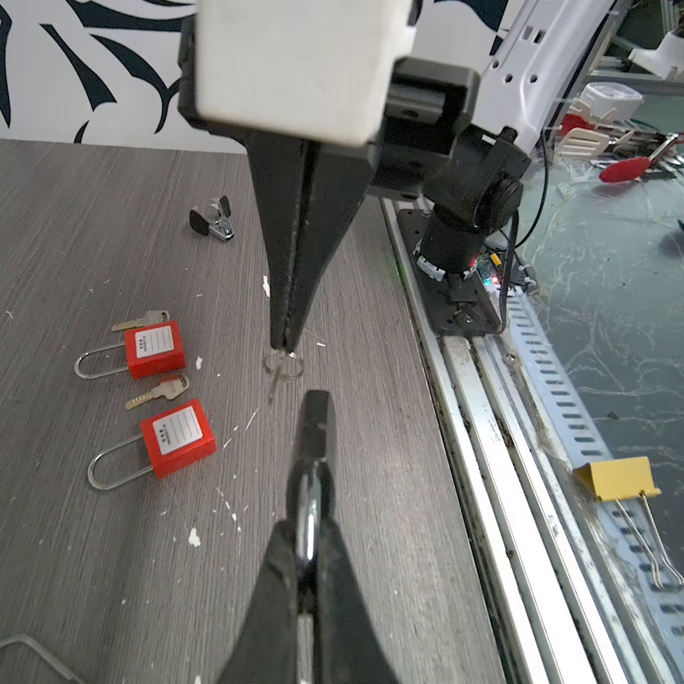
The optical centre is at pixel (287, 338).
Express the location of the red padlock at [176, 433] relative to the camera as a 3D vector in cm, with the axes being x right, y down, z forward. (-9.4, 7.4, 28.3)
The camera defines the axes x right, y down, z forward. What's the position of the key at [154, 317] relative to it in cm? (-14.7, -0.9, 37.6)
